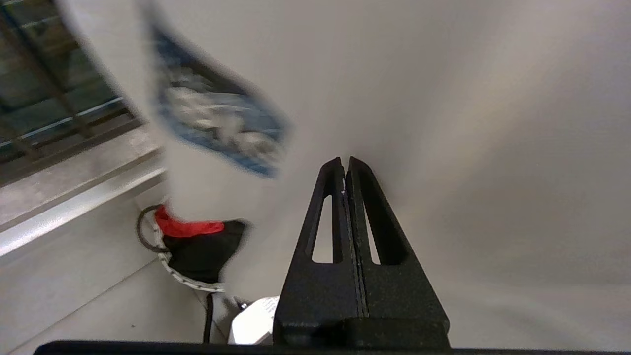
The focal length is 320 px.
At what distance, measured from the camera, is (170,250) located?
2.890ft

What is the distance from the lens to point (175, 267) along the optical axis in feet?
2.836
